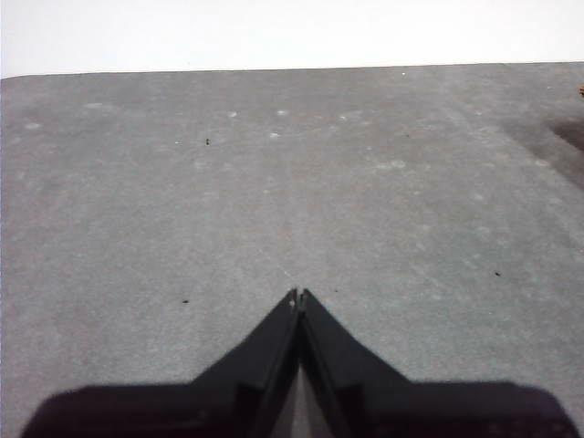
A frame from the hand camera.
> Is the point at (75, 242) nearer to the point the photo was taken from than the point at (150, 117)?
Yes.
> What's the z-distance of the point at (345, 418) from the camera (centimeters)?
6.8
> How far is it from the point at (54, 241) over to the point at (443, 249) (centimeters)?
29.8
> The point at (54, 241) is it farther from camera than the point at (515, 62)?
No.
> what is distance of the point at (443, 249) to the camera
Measure in centimeters.
31.8
> Find the real distance, not the image one, between the point at (345, 418) and the point at (515, 62). Measure in centimeters.
84.7
> dist the point at (75, 242) to the point at (318, 422) (centimeters)?
28.1
